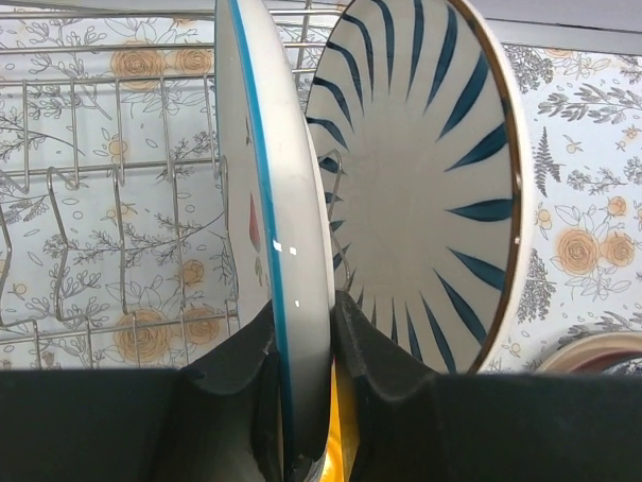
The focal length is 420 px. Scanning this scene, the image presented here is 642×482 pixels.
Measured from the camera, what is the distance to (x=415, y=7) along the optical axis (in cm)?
16.9

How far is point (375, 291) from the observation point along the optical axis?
0.218 meters

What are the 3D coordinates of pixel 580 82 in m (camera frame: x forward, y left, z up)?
(0.372, -0.232, 0.142)

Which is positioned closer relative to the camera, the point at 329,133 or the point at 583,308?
the point at 329,133

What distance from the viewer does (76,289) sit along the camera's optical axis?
29.2 centimetres

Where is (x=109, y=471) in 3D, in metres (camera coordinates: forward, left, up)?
(0.029, 0.015, -0.016)

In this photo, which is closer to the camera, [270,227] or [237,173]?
[270,227]

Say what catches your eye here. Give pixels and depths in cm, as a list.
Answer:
- dark-and-white striped plate (421, 181): 17.7 cm

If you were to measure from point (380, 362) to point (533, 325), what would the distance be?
31.3 centimetres

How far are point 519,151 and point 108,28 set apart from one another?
0.319 m

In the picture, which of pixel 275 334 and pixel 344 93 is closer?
pixel 275 334

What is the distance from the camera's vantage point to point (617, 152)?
0.371 metres

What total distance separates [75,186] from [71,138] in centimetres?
3.6

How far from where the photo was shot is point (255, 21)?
0.111 meters

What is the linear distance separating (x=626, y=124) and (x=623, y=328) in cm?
18.2

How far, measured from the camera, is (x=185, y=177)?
0.311m

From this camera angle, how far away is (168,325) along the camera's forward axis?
300mm

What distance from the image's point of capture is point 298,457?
3.96 inches
